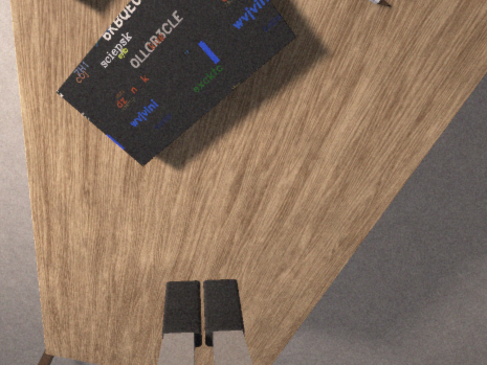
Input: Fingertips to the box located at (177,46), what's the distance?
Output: About 26.9 centimeters straight-line.
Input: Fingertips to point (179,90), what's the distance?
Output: About 26.9 centimeters straight-line.
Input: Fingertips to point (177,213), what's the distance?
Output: About 38.3 centimeters straight-line.
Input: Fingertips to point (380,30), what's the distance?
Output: About 33.9 centimeters straight-line.
